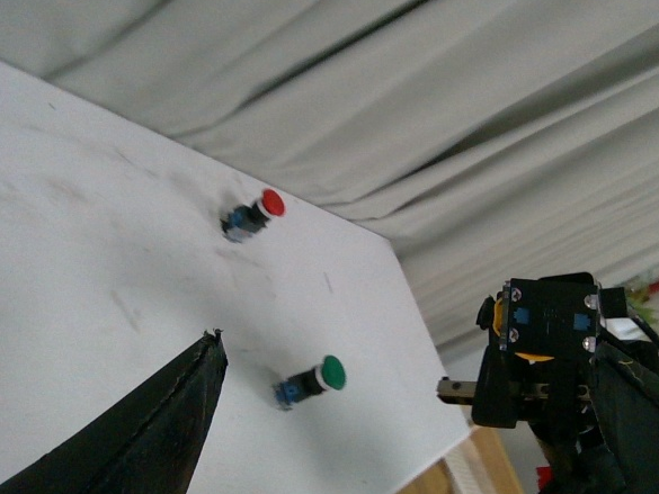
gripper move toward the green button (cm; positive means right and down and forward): -4, 29, 27
